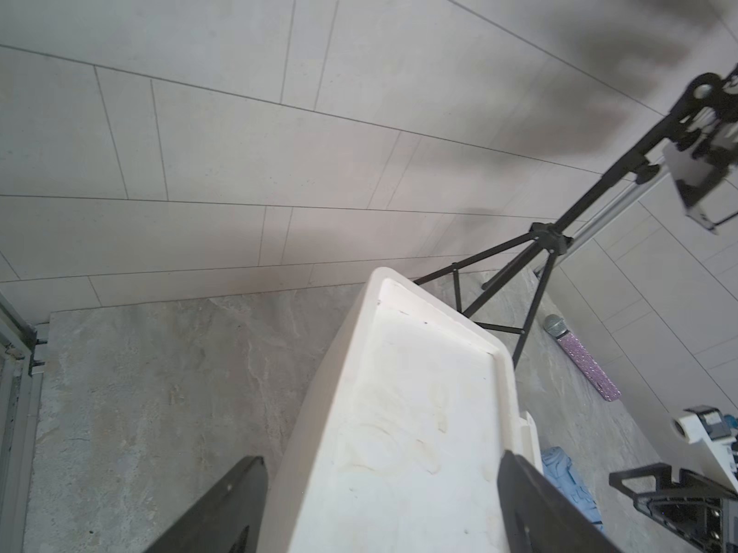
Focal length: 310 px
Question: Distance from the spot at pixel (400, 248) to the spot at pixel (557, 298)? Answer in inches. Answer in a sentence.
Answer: They're about 25.2 inches apart.

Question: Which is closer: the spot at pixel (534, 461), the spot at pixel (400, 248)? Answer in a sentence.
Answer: It's the spot at pixel (534, 461).

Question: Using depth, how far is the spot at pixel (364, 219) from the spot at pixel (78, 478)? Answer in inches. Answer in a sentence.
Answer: That's roughly 18.6 inches.

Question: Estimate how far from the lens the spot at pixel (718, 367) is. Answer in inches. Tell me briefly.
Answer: Roughly 25.6 inches from the viewpoint.

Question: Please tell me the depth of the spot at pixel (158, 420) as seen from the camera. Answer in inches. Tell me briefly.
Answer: 16.0 inches or so.

